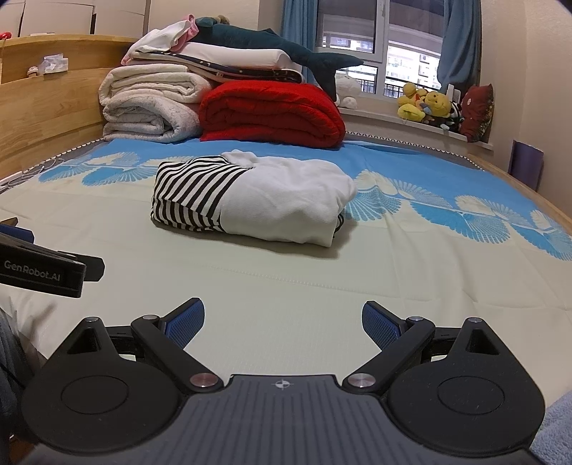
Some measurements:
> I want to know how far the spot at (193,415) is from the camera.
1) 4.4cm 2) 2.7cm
1
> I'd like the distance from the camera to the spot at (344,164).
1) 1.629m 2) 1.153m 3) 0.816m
3
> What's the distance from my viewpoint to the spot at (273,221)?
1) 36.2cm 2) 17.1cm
1
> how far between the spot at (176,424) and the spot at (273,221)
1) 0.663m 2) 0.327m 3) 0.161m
2
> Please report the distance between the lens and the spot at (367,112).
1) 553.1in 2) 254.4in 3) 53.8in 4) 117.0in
3
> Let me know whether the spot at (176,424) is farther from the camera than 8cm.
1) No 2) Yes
1
